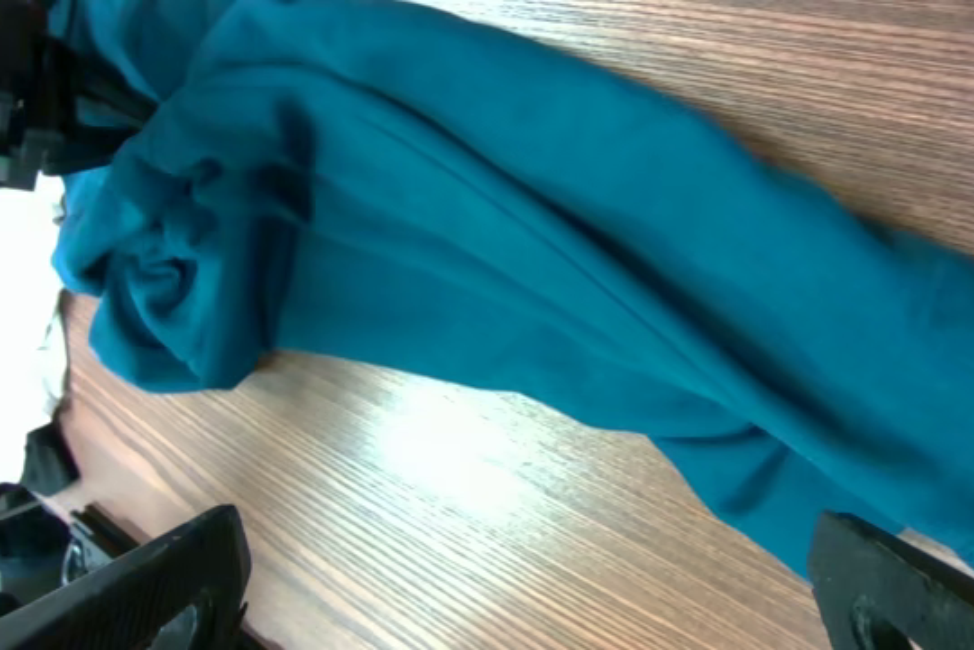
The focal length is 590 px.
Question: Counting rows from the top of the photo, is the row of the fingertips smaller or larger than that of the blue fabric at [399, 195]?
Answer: larger

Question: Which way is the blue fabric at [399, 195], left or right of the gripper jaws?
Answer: left

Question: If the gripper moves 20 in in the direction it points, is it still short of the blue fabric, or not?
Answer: nope

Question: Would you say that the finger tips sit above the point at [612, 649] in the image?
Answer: yep

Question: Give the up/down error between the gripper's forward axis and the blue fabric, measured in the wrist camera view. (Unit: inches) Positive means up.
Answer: 0.3

